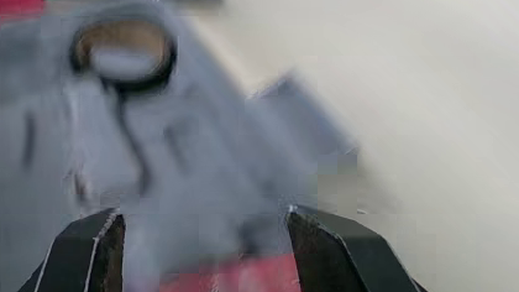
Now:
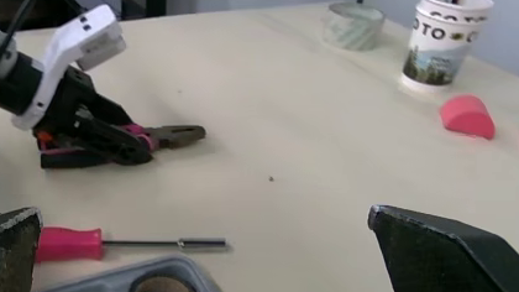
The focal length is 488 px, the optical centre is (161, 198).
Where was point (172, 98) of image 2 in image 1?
out of view
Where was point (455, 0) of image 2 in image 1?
out of view
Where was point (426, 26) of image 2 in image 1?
out of view
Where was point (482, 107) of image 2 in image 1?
out of view
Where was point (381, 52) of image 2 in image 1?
out of view
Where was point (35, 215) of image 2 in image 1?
on the gripper
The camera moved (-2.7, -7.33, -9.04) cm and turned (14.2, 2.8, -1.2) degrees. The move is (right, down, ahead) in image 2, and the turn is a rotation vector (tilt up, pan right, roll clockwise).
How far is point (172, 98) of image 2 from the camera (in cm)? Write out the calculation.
Same point in image 1: out of view, so can't triangulate
Depth ~ 54.5 cm
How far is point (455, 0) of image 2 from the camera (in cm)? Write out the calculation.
Same point in image 1: out of view, so can't triangulate
Depth ~ 54.5 cm
